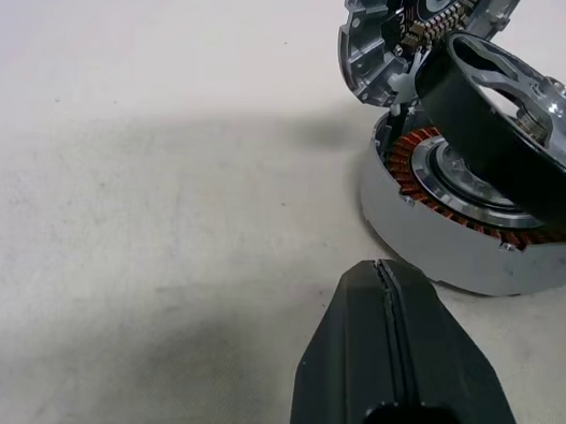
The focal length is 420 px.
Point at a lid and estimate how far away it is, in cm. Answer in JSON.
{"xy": [400, 17], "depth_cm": 14.2}
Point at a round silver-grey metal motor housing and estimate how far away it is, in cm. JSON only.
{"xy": [456, 256], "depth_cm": 13.3}
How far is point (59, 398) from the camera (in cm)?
9.9
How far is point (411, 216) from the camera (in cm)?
13.6
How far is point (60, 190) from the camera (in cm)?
14.8
